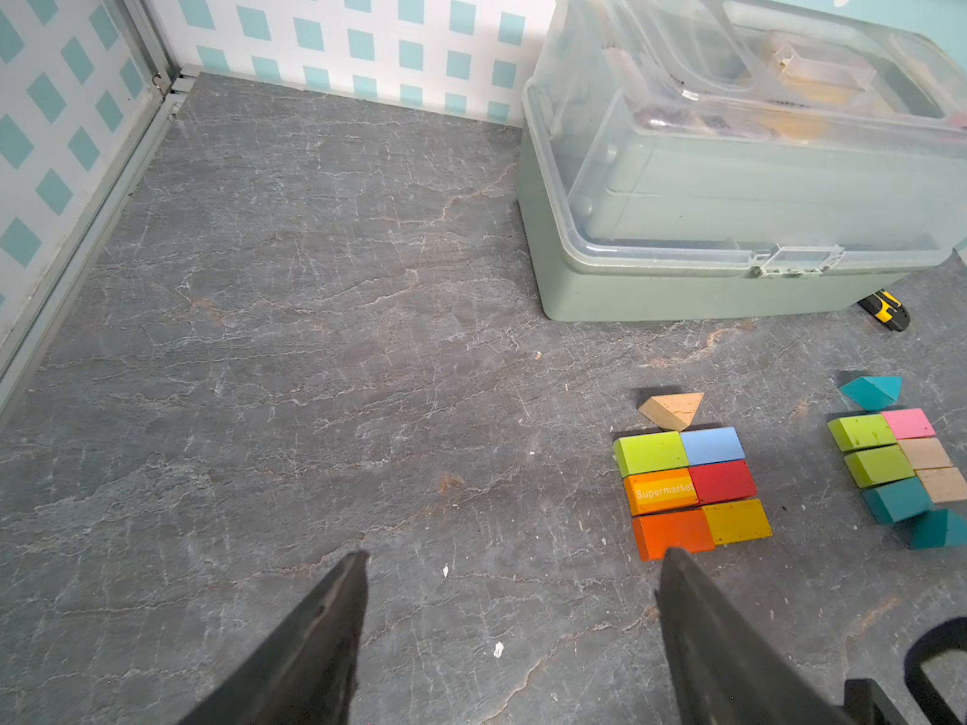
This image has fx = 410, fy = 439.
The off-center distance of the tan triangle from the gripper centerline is 0.146 metres right.
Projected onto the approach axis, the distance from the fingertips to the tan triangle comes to 0.241 metres.
